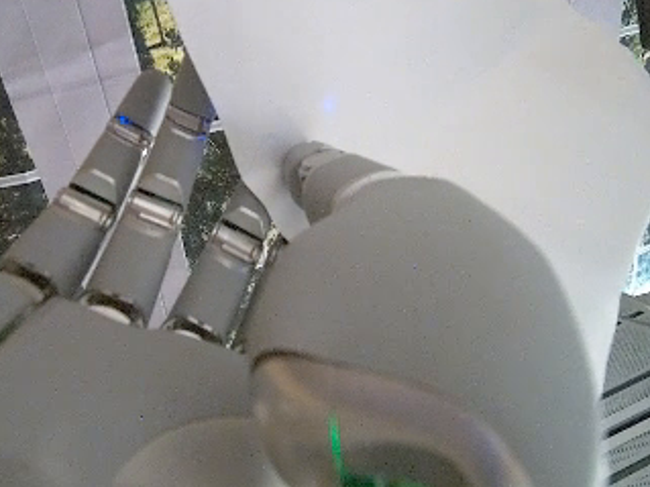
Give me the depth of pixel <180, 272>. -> 65.6 cm
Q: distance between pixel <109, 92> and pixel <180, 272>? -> 25.9 cm
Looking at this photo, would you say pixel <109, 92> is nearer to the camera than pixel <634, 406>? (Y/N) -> Y
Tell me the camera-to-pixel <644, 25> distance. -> 28.3 cm
